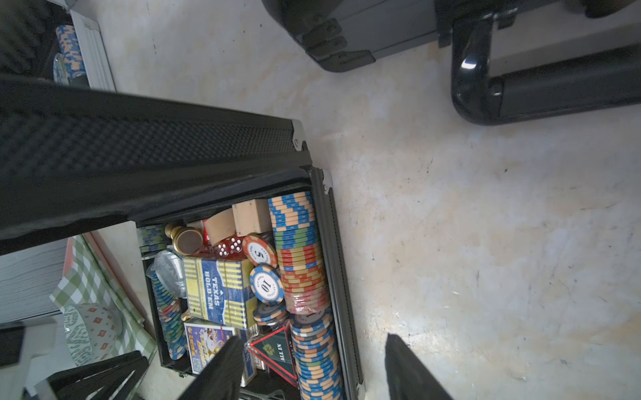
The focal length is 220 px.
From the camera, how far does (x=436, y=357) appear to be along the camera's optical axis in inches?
7.05

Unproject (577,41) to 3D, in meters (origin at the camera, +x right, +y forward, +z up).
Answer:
(0.143, 0.124, 0.085)

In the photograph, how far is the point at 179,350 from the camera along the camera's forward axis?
305mm

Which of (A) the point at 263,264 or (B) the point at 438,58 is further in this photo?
(A) the point at 263,264

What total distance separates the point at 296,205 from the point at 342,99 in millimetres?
94

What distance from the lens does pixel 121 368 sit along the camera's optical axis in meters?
0.261

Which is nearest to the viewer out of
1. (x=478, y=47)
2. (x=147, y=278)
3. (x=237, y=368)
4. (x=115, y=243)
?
(x=237, y=368)

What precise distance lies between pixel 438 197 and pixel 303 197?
10.1 cm

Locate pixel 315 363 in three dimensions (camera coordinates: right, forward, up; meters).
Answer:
(-0.001, 0.184, -0.120)

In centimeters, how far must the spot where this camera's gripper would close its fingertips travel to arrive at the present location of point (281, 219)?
9.8

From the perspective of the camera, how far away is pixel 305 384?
190mm

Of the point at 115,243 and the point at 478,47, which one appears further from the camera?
the point at 115,243

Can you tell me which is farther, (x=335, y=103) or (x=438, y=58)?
(x=335, y=103)

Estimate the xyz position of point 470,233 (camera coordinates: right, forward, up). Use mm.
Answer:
(109, 159, -18)

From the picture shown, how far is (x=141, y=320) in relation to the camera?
38.7 centimetres

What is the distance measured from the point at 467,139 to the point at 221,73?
25.3cm

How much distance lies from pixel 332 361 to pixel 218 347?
13.4cm

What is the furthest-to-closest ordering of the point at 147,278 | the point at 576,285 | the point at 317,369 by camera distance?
the point at 147,278, the point at 317,369, the point at 576,285

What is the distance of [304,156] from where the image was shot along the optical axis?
0.524 feet

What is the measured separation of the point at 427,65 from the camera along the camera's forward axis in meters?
0.160

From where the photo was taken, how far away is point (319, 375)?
18.5cm

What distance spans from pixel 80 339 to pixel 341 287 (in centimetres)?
50.5

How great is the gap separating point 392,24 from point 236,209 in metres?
0.175

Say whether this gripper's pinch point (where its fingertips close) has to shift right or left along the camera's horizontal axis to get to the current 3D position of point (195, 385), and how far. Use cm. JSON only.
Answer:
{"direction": "left", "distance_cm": 3.7}

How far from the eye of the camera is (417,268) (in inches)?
7.03

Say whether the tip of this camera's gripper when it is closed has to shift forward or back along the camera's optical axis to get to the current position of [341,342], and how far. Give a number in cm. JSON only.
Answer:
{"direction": "forward", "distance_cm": 8.9}

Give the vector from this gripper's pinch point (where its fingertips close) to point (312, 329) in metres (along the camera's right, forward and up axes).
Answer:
(-0.004, 0.088, -0.043)
